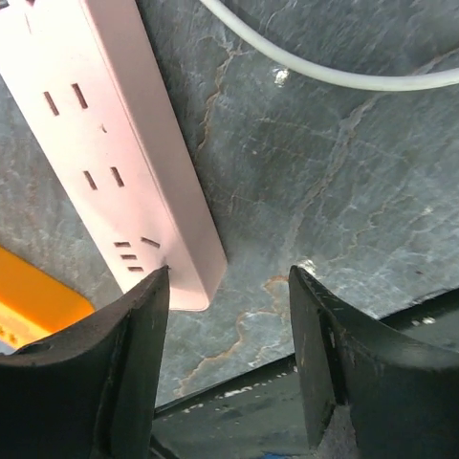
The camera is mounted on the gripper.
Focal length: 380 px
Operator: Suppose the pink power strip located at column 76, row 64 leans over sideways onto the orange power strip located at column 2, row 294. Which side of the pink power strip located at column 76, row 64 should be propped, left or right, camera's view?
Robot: Left.
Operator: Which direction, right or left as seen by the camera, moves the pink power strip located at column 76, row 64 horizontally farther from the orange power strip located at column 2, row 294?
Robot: Right.
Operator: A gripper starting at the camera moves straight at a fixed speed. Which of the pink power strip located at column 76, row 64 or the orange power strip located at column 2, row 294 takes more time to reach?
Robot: The orange power strip.
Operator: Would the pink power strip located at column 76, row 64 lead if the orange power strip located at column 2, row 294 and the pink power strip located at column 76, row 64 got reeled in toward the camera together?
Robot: Yes.
